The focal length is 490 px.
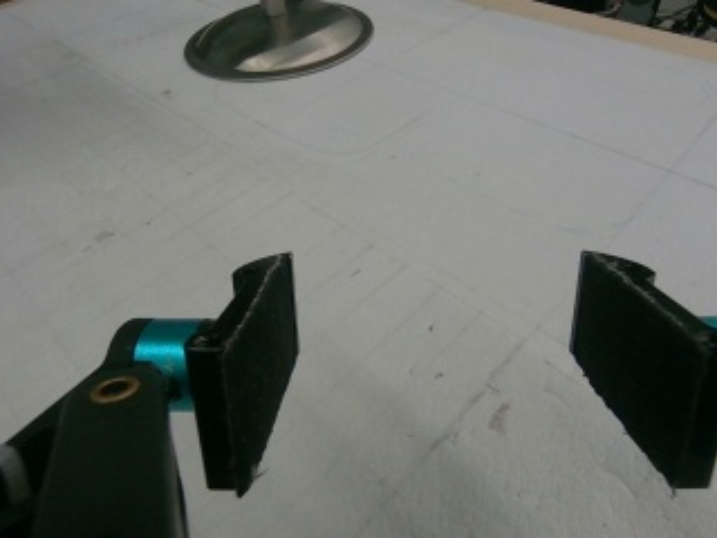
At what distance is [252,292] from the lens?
0.087 m

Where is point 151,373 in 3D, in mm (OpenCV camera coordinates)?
(-29, 15, 71)

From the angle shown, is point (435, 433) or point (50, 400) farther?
point (50, 400)

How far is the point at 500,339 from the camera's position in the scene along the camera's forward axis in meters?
0.176

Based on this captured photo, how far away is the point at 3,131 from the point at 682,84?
0.431 m

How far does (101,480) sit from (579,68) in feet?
1.133

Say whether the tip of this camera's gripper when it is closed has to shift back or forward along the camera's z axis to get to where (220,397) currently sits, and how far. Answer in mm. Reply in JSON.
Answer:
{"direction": "back", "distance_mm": 41}

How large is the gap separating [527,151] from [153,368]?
0.230 metres

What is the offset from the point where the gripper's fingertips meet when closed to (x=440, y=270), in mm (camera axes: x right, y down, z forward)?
(19, -6, 91)

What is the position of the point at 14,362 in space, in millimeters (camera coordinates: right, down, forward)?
(-133, 36, 195)

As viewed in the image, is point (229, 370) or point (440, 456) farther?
point (440, 456)

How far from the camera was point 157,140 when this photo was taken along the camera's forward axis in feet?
0.983

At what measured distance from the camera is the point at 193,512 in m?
0.148

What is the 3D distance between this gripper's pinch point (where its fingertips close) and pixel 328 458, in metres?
0.072

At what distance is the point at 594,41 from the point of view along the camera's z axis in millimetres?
334

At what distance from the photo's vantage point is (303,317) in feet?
0.636

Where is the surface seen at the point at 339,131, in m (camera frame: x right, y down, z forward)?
(-0.011, -0.081, 0.286)

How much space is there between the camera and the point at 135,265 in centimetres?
22.5

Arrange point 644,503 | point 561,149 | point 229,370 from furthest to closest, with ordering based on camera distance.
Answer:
point 561,149 > point 644,503 > point 229,370

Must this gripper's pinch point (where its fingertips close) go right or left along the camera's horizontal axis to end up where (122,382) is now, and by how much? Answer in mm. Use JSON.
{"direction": "left", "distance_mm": 48}

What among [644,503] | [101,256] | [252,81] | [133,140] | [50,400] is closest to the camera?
[644,503]

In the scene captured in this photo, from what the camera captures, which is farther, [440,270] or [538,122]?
[538,122]

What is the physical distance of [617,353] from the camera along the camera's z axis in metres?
0.086

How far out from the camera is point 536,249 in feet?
0.671

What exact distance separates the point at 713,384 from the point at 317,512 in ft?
0.375

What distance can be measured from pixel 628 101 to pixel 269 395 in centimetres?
28.5

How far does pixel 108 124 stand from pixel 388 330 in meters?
0.246
